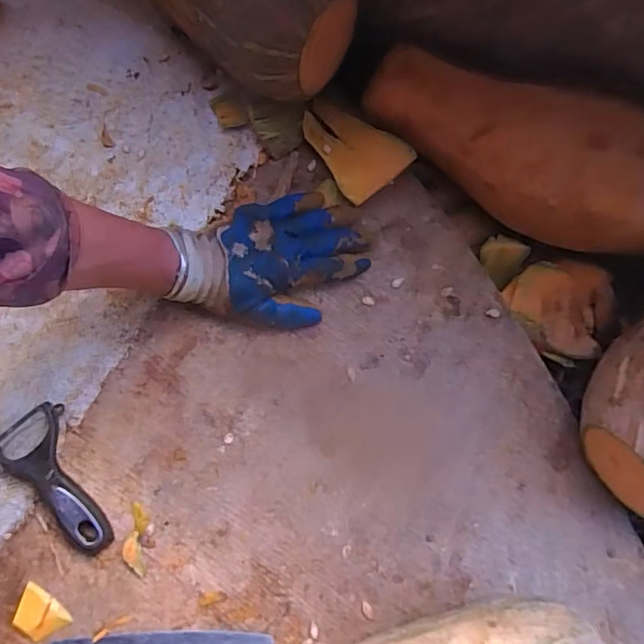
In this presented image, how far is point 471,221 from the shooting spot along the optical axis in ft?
1.764

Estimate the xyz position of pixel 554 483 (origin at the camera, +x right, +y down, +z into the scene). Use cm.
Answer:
(17.9, 12.6, 48.5)

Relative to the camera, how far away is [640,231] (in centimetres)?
48.3

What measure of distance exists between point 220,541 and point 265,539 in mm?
37

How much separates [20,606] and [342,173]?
1.482ft

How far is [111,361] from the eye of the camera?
1.488ft

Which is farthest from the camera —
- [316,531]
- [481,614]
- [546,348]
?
[546,348]

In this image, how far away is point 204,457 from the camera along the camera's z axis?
0.453 meters

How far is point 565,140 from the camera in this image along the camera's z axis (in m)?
0.464

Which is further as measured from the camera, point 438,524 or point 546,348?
point 546,348

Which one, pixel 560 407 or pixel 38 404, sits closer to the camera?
pixel 38 404

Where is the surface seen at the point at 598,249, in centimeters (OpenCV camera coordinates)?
(23.4, -6.8, 51.2)

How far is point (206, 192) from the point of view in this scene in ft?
1.596

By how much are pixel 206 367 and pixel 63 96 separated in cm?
30.4

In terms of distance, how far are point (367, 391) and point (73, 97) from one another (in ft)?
1.302

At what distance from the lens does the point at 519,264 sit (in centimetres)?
53.7

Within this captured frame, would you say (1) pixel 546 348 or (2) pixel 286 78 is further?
(1) pixel 546 348

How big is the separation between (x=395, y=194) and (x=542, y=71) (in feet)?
0.546

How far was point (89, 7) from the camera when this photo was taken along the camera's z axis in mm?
503

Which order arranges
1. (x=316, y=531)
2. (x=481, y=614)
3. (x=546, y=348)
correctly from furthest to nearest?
(x=546, y=348)
(x=316, y=531)
(x=481, y=614)

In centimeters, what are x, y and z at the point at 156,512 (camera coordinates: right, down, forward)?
(-14.1, 15.4, 44.2)

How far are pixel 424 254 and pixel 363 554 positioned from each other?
26.0 cm

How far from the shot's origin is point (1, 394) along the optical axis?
0.436 meters
